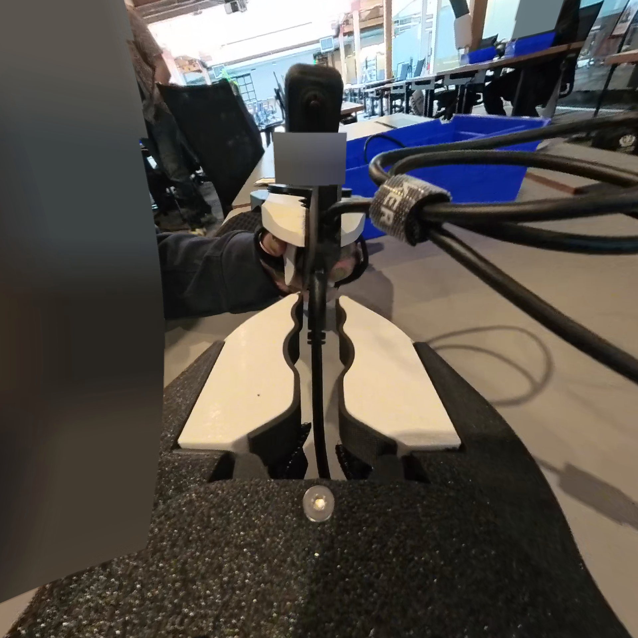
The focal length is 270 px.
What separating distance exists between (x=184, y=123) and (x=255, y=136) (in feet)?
1.464

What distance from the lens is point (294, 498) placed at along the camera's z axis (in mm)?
49

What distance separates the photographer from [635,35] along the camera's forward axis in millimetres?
2723

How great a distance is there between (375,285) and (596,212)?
0.258 m

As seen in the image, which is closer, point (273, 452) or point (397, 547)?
point (397, 547)

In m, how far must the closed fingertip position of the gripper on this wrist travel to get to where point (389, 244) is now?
0.274

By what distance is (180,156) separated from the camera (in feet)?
8.364

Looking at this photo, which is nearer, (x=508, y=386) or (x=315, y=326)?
(x=315, y=326)

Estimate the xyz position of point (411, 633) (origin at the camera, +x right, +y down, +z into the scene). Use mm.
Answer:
(12, 42, 36)

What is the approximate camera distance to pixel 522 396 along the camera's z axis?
18.2 cm

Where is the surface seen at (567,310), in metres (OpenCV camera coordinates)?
(0.214, -0.008, 0.231)

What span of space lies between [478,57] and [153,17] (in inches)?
209.37

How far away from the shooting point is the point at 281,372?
81 mm

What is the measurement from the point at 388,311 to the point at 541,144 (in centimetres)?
61.9

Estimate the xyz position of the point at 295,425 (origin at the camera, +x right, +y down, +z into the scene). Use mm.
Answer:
(-7, 30, 75)

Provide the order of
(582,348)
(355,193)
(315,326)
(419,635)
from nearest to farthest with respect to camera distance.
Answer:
1. (419,635)
2. (582,348)
3. (315,326)
4. (355,193)

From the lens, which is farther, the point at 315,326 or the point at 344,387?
the point at 315,326

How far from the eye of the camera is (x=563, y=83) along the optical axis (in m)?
2.540

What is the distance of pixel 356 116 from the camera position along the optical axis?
2426 mm

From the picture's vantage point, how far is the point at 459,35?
2.618 metres

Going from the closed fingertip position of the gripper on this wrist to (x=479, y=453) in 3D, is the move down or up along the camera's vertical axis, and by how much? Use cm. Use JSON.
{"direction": "down", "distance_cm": 4.0}

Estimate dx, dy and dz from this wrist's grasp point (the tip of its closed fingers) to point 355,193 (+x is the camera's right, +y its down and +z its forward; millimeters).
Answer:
(48, -152, 204)

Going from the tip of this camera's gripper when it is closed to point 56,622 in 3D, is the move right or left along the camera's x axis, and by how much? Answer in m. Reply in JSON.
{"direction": "left", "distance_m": 0.037}

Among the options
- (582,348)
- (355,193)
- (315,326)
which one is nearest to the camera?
(582,348)

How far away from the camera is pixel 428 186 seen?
0.229 feet

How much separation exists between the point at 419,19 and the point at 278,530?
734.7 cm

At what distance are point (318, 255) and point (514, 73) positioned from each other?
12.581ft
